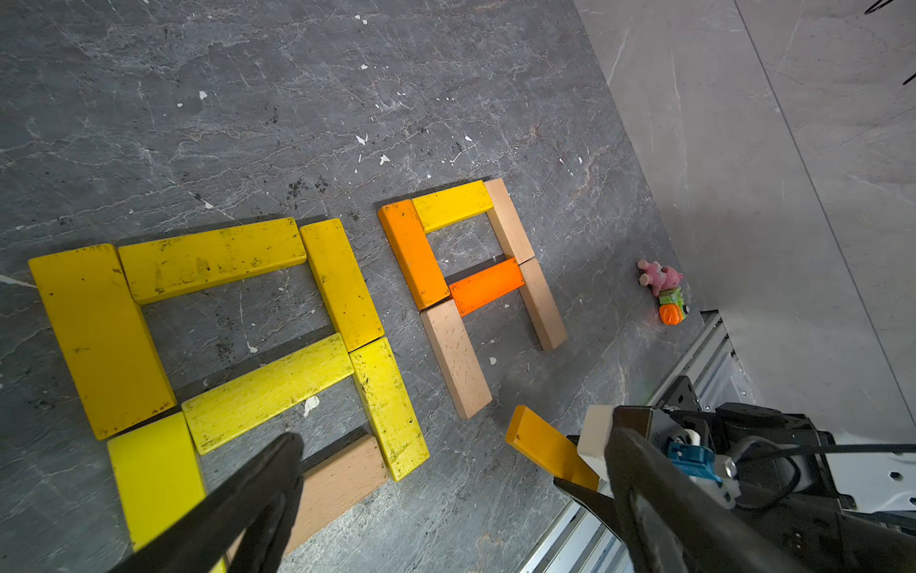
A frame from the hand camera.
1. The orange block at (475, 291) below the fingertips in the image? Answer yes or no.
no
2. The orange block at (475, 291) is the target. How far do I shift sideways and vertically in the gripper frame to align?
right 0.7in; down 2.3in
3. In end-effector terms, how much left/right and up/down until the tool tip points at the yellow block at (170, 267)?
left 6.5in; up 0.3in
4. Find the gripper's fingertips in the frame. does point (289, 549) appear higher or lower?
lower
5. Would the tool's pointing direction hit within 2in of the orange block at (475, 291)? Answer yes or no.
no
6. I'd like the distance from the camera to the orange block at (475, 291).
11.6in
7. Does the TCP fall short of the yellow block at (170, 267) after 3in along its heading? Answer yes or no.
yes
